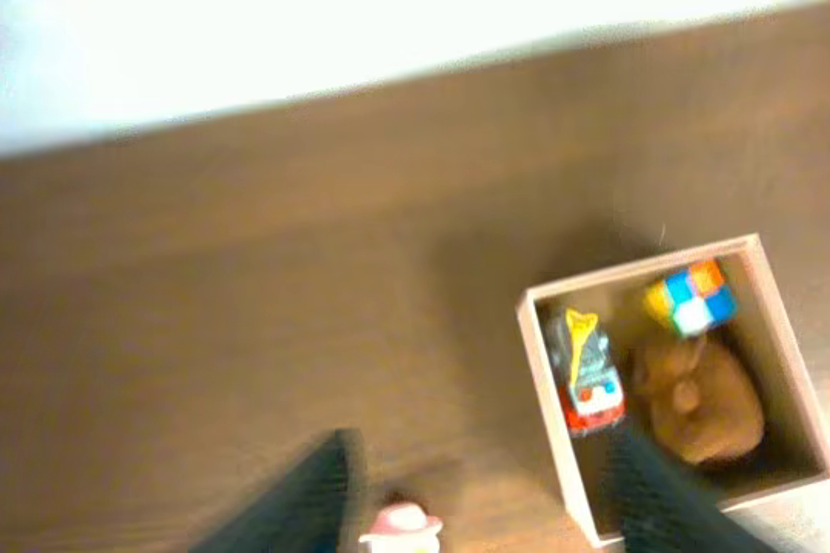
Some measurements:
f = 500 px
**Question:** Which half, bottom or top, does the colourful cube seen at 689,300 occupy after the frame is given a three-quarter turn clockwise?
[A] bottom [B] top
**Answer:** [B] top

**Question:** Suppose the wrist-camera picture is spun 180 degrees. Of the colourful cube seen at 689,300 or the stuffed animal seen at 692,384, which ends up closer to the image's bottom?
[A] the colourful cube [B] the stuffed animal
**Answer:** [A] the colourful cube

